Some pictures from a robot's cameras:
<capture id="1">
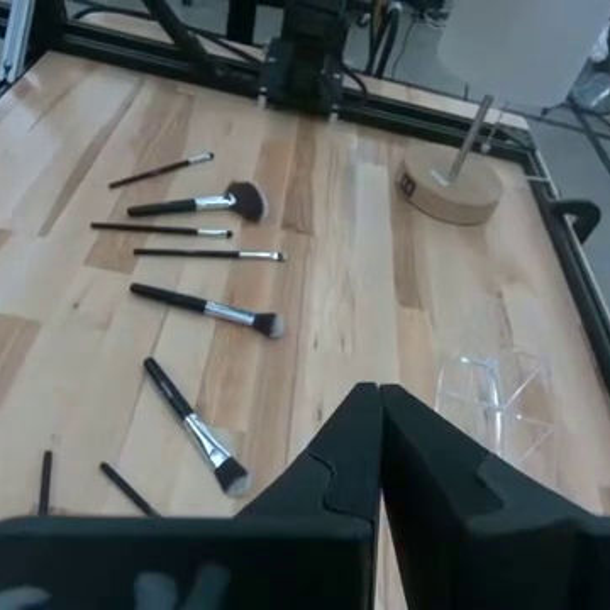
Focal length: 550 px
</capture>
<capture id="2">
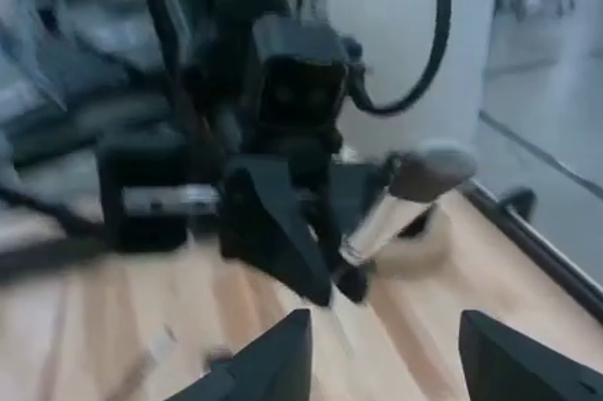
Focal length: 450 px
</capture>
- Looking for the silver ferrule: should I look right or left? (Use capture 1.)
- Left
